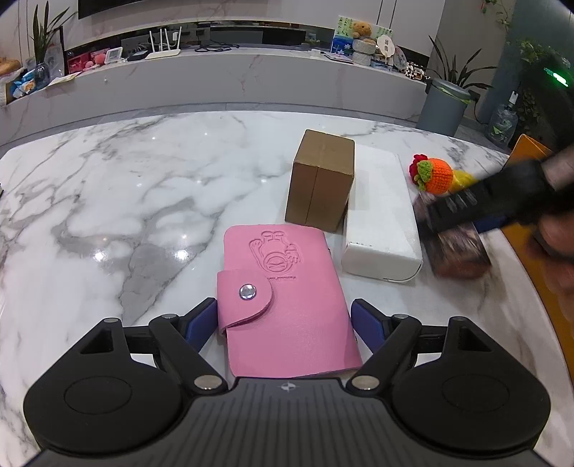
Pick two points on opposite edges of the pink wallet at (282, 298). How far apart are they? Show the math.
Real size: about 6.9 cm
Edges: (218, 308), (342, 290)
Size in the image = sqrt((342 - 218)^2 + (308 - 290)^2) = 125 px
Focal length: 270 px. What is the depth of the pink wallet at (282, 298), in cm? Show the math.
Distance = focal length * real size / size in the image = 270 * 6.9 / 125 = 14.9 cm
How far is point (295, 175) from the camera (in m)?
0.18
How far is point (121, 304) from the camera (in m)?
0.15
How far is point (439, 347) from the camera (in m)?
0.09
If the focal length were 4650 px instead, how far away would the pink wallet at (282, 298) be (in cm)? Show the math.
Distance = focal length * real size / size in the image = 4650 * 6.9 / 125 = 256.7 cm
